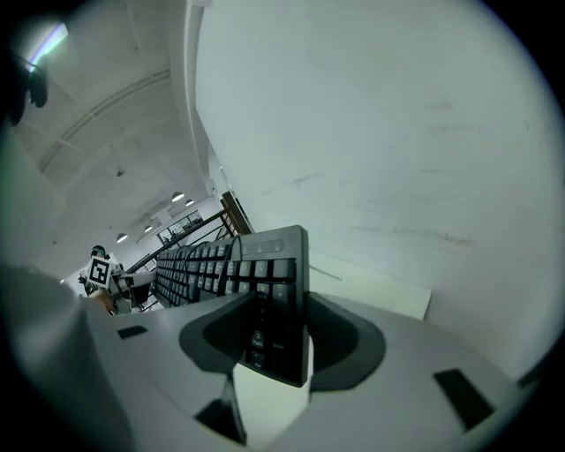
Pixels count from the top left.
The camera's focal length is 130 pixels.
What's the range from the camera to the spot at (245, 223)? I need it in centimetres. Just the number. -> 256.8
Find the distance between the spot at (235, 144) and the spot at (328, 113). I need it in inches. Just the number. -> 24.2
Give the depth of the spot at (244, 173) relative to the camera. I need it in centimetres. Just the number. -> 77.0
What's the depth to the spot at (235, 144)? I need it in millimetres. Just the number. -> 658
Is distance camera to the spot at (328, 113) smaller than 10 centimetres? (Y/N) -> N
